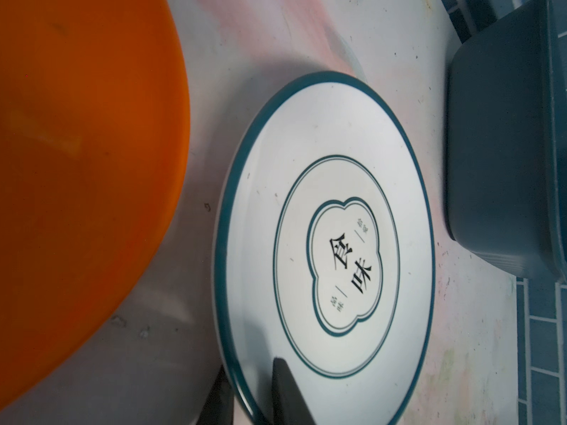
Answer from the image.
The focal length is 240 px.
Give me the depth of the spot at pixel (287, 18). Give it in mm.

About 136 mm

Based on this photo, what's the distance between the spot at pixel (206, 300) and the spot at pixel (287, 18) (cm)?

About 14.0 cm

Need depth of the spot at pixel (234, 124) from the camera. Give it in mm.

About 106 mm

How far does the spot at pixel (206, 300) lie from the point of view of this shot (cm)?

About 8.7 cm

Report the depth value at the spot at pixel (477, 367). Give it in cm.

About 31.9 cm

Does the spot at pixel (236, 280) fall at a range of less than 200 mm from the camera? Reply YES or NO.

YES

